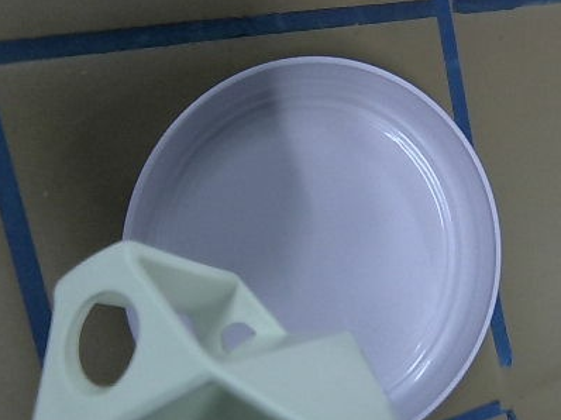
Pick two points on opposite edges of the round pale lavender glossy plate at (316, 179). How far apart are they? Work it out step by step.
Physical span ≈ 19.1 cm
Edges: (189, 107), (490, 312)
Span in pixels = sqrt((490 - 189)^2 + (312 - 107)^2) = 364 px
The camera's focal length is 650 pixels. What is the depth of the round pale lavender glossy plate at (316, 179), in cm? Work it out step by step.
Depth = focal length * physical span / span in pixels = 650 * 19.1 / 364 = 34.1 cm
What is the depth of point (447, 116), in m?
0.345
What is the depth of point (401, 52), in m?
0.361
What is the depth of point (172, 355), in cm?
15.3
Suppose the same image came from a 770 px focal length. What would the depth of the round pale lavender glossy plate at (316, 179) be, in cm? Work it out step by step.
Depth = focal length * physical span / span in pixels = 770 * 19.1 / 364 = 40.4 cm
